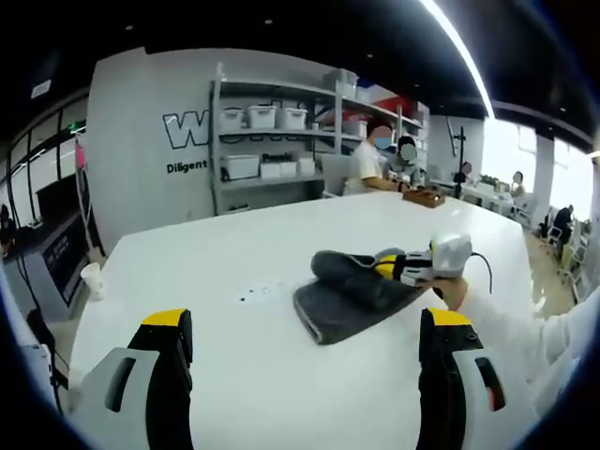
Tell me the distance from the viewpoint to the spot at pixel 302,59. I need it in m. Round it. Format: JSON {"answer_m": 2.3}
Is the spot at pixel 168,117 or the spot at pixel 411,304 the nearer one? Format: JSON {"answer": "spot at pixel 411,304"}
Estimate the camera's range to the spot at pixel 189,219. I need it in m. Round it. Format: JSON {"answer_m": 2.3}
